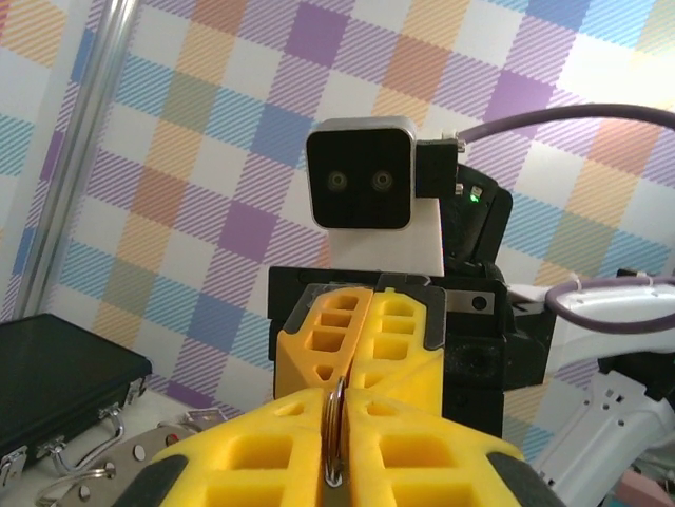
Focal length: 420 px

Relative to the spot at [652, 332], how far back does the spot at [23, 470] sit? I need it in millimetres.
96
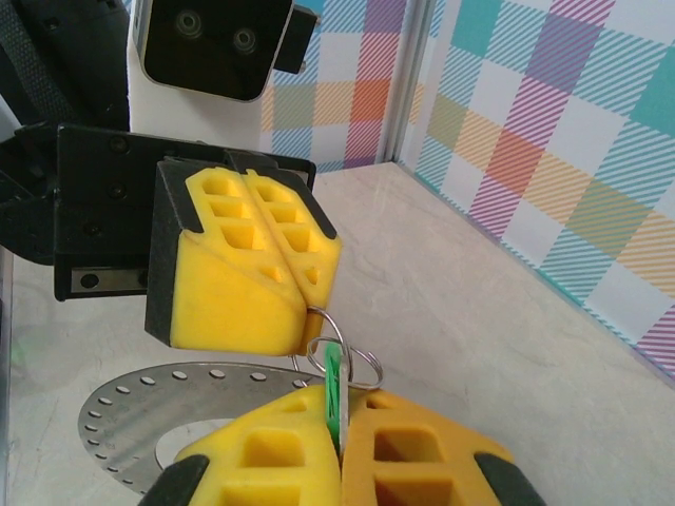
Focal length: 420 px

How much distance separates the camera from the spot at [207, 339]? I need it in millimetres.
105
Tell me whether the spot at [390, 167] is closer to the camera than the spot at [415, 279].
no
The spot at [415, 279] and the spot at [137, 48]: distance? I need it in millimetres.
538
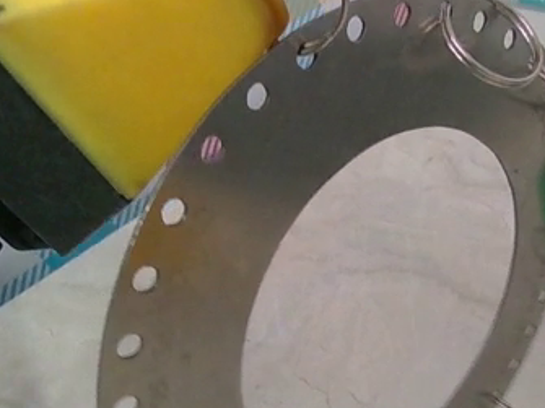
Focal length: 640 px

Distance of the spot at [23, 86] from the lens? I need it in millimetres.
98
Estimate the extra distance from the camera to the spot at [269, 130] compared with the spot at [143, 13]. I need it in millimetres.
23
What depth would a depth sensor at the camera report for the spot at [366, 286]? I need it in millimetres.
484
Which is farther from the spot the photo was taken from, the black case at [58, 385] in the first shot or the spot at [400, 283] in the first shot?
black case at [58, 385] in the first shot
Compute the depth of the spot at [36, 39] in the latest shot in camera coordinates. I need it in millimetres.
94
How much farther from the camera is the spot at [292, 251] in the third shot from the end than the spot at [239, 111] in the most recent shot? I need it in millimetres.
613
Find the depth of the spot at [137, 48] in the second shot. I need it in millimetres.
134
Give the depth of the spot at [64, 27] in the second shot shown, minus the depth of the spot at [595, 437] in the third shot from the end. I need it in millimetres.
-210
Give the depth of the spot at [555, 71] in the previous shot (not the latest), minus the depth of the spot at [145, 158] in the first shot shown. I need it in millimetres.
-138
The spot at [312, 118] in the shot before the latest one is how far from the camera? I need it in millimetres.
827
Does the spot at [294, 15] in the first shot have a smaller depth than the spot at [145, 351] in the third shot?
no
